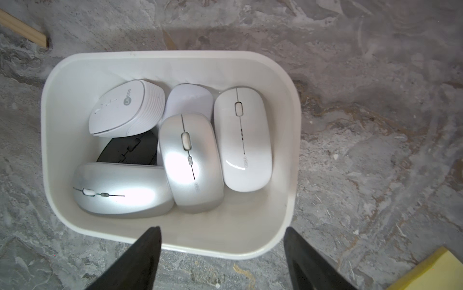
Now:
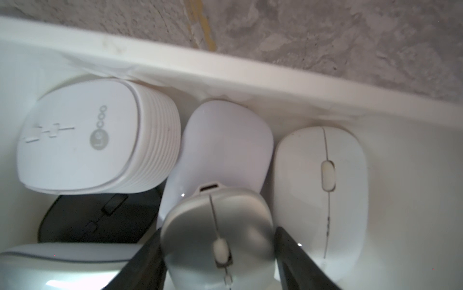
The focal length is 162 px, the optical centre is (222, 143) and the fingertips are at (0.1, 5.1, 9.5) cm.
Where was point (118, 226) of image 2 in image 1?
[136, 157]
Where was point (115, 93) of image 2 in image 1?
[134, 84]
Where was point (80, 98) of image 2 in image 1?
[120, 89]
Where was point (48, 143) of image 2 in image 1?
[105, 108]
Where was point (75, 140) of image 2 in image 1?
[117, 103]
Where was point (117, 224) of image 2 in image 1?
[136, 156]
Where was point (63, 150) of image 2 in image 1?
[113, 111]
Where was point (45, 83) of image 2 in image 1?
[103, 88]
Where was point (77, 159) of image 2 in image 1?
[119, 113]
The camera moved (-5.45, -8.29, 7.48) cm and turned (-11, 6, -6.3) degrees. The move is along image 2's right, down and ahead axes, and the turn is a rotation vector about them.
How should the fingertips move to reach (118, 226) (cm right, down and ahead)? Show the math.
Match in image 1: (136, 157)
Lens distortion: small
Without the rotation = (136, 157) rotated by (11, -6, 6.3) degrees = (113, 114)
Disparity in y = 114 - 226 = -112 px
Pixels from centre = 114 - 143 = -29 px
Depth = (focal length * move down - pixels from centre * move ahead) / disparity = (162 * (-8.29) - (-29) * 7.48) / (-112) = (-1342.98 - (-216.92)) / (-112) = -1126.06 / (-112) = 10.1 cm
Right of the camera ~ -6.5 cm
Down from the camera ~ 4.8 cm
From the fingertips = (right, down, depth) - fingertips = (-6.5, 4.8, 10.1) - (0.1, 5.1, 9.5) = (-6.6, -0.3, 0.6) cm
Between the fingers? no
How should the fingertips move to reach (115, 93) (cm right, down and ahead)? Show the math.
Match in image 1: (134, 84)
Lens distortion: small, but non-square pixels can throw off triangulation
Estimated depth ~ 7.6 cm
Right of the camera ~ -5.0 cm
Down from the camera ~ -2.2 cm
From the fingertips = (right, down, depth) - fingertips = (-5.0, -2.2, 7.6) - (0.1, 5.1, 9.5) = (-5.1, -7.3, -1.9) cm
Between the fingers? no
